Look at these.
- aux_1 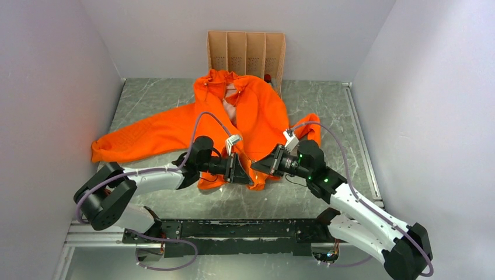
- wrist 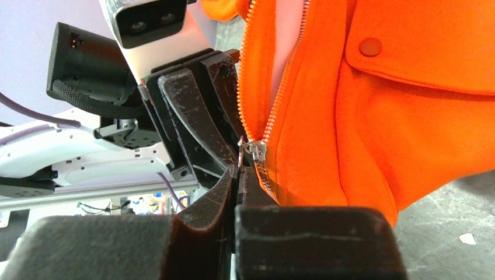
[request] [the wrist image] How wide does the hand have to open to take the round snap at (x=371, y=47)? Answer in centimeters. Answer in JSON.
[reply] {"estimate_cm": 1.3}
